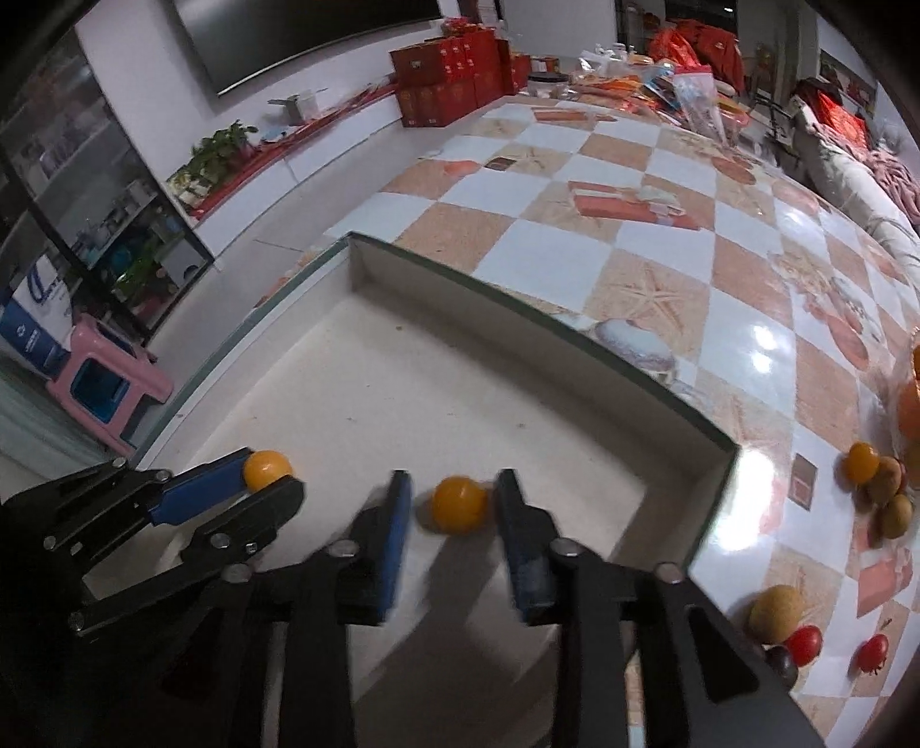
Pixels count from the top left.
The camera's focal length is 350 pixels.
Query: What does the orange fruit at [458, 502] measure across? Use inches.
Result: about 0.7in
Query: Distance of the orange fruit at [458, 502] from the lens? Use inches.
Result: about 4.2in
